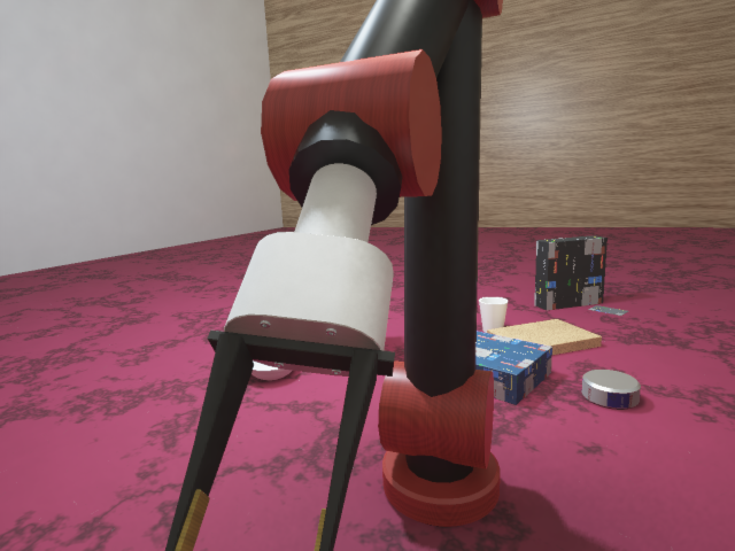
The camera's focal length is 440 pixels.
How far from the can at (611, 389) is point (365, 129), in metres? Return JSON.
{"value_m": 0.625}
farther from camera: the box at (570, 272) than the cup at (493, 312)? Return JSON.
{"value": true}
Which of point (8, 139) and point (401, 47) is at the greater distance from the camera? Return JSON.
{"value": "point (8, 139)"}
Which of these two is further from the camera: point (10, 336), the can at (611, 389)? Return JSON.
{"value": "point (10, 336)"}
